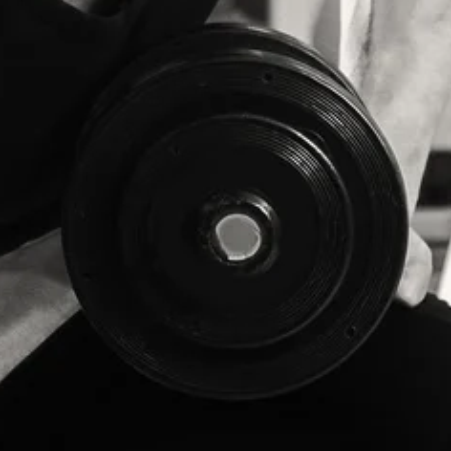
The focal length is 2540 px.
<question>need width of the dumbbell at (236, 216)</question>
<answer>0.20 meters</answer>
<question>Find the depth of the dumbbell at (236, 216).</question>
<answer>1.51 meters</answer>
